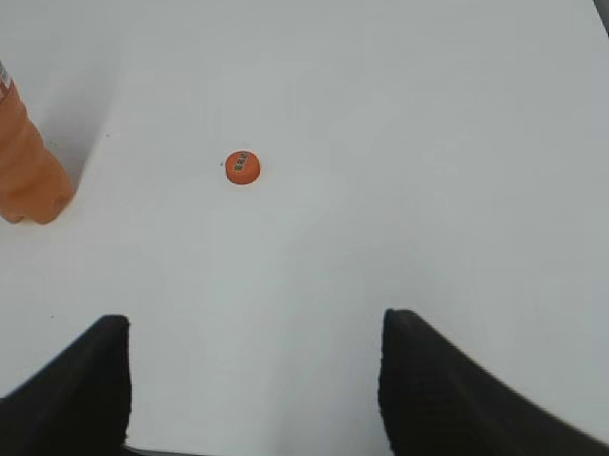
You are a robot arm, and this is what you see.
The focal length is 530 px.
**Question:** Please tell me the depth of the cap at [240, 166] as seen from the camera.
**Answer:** 44.5 centimetres

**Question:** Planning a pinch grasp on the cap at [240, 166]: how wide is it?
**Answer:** 2.9 centimetres

